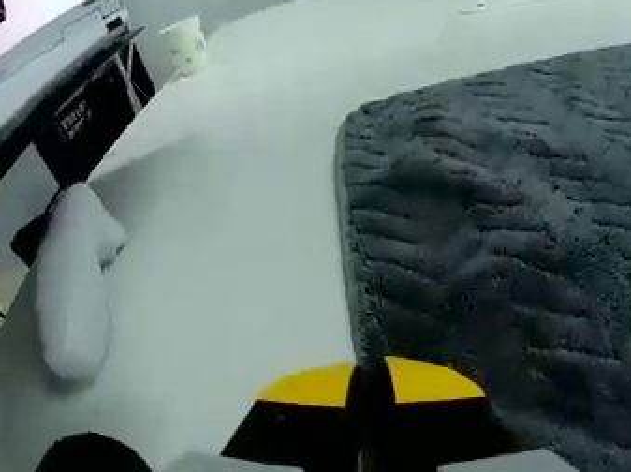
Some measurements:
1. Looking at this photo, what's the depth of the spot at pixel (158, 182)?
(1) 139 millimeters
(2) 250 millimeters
(2)
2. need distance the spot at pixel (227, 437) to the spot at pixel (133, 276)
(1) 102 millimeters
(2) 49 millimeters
(1)
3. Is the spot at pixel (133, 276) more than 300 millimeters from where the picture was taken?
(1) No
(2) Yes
(1)
